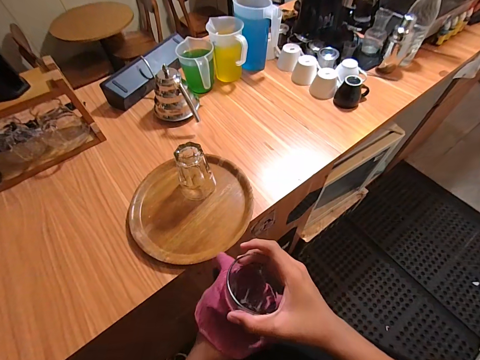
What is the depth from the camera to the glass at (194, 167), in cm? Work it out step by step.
Edges: (184, 143), (203, 199)
Actual span across the line of sight ~ 14.1 cm
Span in the image = sqrt((203 - 184)**2 + (199 - 143)**2) = 59 px
Focal length ~ 240 px
Distance from the camera = focal length * actual span / span in the image = 240 * 14.1 / 59 = 57.4 cm
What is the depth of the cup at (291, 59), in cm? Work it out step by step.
Edges: (296, 44), (280, 70)
Actual span across the line of sight ~ 11.2 cm
Span in the image = sqrt((296 - 280)**2 + (70 - 44)**2) = 31 px
Distance from the camera = focal length * actual span / span in the image = 240 * 11.2 / 31 = 86.7 cm
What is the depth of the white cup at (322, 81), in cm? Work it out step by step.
Edges: (332, 68), (317, 99)
Actual span across the line of sight ~ 11.3 cm
Span in the image = sqrt((332 - 317)**2 + (99 - 68)**2) = 34 px
Distance from the camera = focal length * actual span / span in the image = 240 * 11.3 / 34 = 79.8 cm
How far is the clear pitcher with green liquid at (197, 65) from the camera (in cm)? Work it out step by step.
Edges: (194, 37), (196, 93)
Actual span across the line of sight ~ 18.4 cm
Span in the image = sqrt((196 - 194)**2 + (93 - 37)**2) = 56 px
Distance from the camera = focal length * actual span / span in the image = 240 * 18.4 / 56 = 78.9 cm
